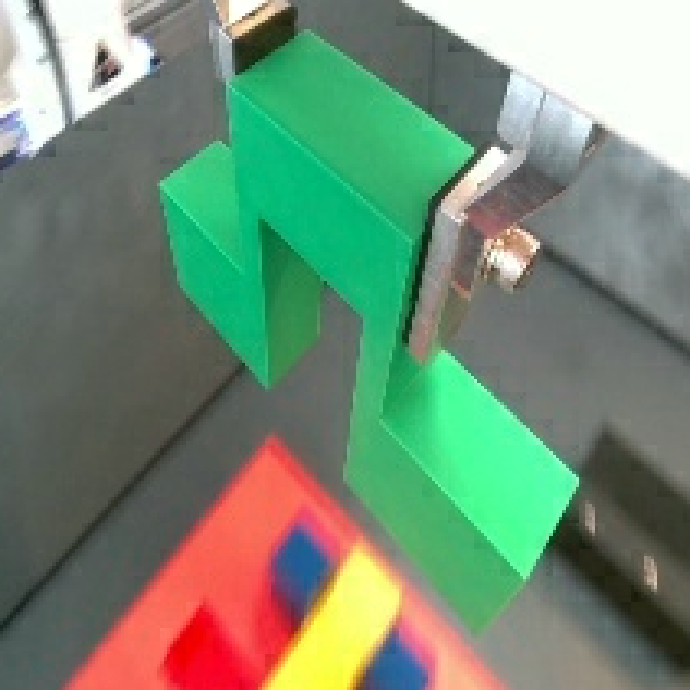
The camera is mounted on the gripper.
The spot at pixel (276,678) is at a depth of 29.0 centimeters.
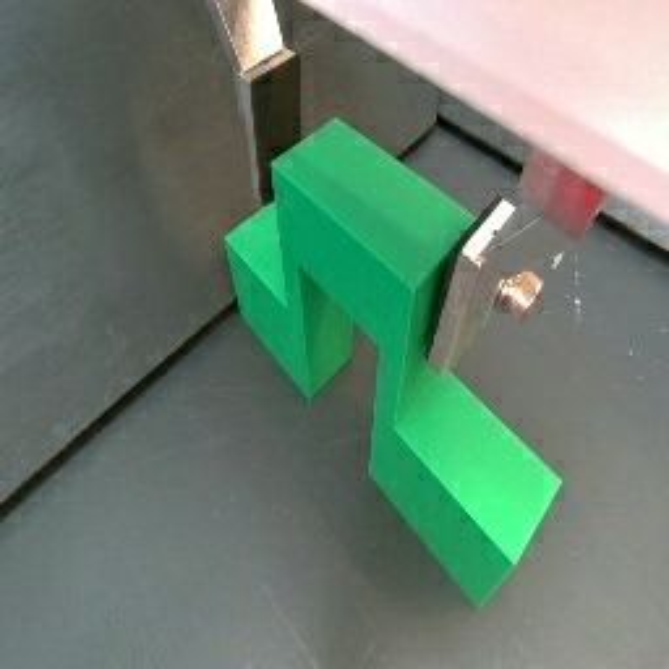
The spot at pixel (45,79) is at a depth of 18.3 centimeters.
